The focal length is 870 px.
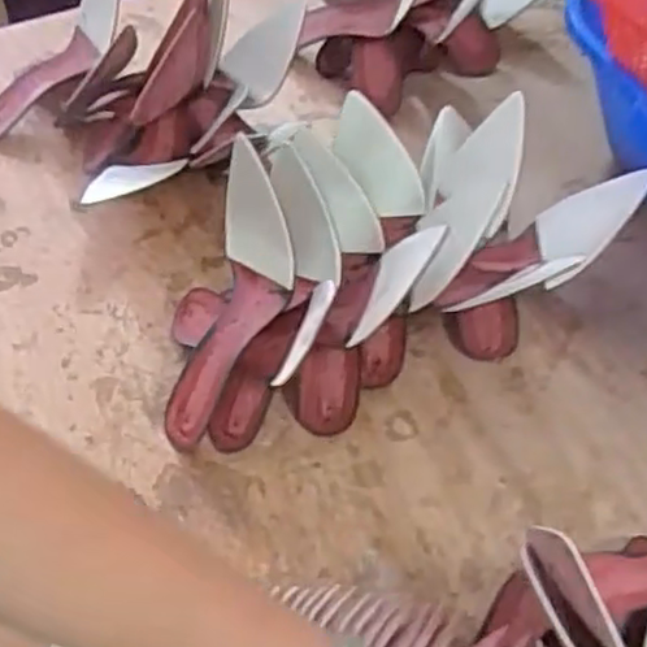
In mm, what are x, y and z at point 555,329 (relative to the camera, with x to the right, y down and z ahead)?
(211, 8, 859)

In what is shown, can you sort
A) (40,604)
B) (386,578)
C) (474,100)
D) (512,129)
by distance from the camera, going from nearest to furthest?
(40,604), (386,578), (512,129), (474,100)

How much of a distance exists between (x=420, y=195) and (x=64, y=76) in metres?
0.461

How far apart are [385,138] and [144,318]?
27.9 cm

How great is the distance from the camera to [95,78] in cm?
98.7

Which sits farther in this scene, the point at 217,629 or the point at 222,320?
the point at 222,320

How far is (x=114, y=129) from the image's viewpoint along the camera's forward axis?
98.3 centimetres

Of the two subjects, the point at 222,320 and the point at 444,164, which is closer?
the point at 222,320

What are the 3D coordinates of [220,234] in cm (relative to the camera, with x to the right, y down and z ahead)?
(-11.1, -9.3, 92.2)

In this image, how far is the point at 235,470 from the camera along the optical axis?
737 millimetres

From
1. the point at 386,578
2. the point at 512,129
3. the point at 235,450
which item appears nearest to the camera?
the point at 386,578

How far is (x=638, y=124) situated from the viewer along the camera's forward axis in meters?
0.813

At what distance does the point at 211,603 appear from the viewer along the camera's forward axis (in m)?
0.349

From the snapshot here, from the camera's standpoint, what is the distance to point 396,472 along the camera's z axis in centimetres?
74.2

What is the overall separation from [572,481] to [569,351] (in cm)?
14.5

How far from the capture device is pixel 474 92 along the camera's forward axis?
3.723ft

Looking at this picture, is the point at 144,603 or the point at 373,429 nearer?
the point at 144,603

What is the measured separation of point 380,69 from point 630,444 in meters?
0.541

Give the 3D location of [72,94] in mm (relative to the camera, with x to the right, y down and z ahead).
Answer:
(-297, -269, 1012)

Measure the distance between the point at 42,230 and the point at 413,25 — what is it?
50.8 centimetres

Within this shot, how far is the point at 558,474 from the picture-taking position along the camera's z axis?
0.750 meters

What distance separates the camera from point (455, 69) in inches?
44.23

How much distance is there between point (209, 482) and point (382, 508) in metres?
0.144
